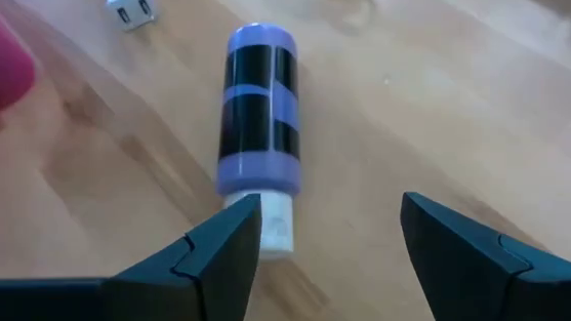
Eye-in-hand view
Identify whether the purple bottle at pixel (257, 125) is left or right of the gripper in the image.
The purple bottle at pixel (257, 125)? left.
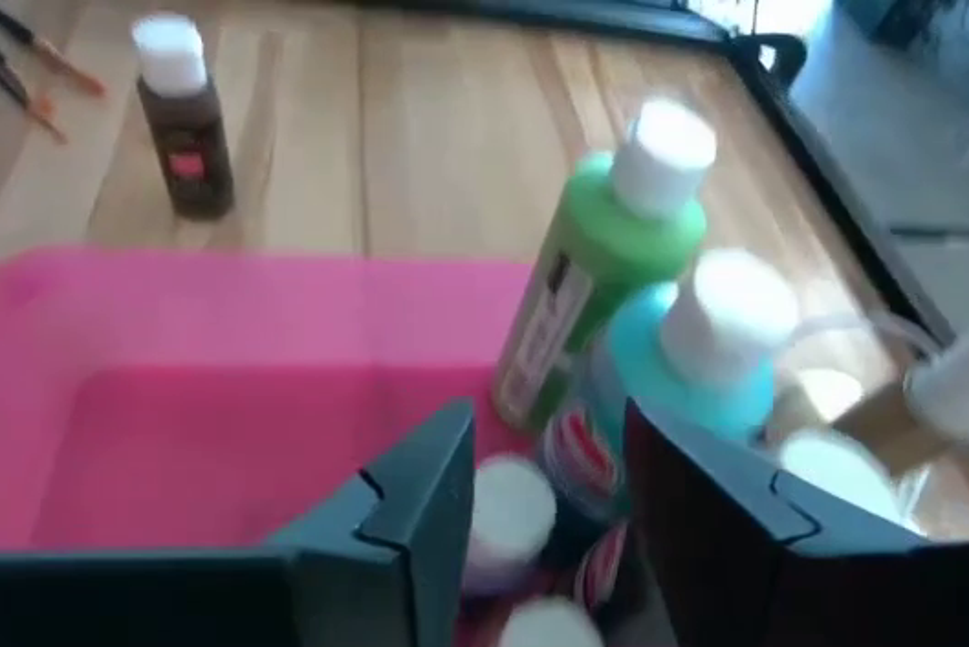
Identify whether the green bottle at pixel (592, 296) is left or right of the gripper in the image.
The green bottle at pixel (592, 296)? right.
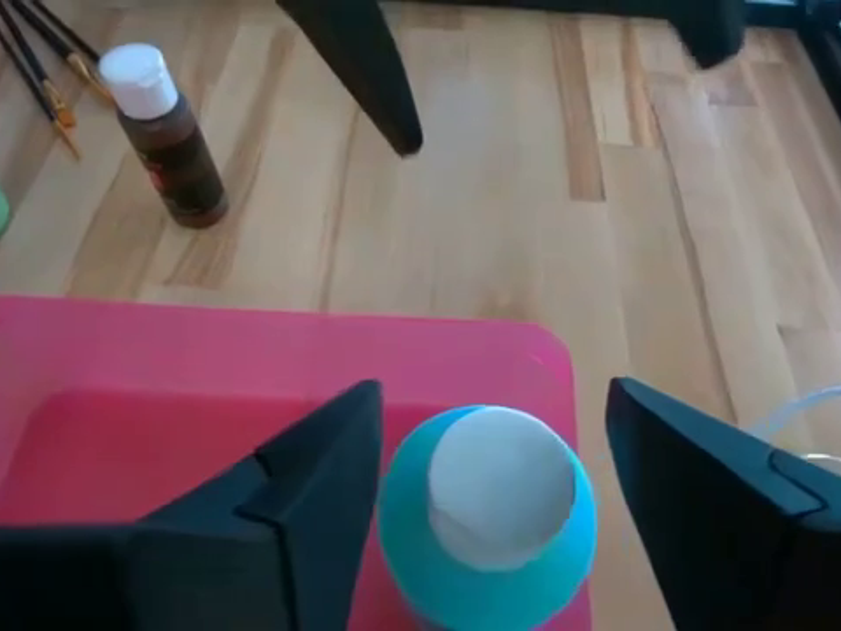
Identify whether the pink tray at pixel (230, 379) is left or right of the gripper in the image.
The pink tray at pixel (230, 379)? left.
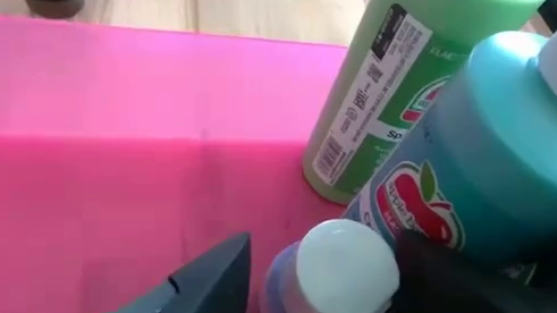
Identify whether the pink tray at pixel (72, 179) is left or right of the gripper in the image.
The pink tray at pixel (72, 179)? left.
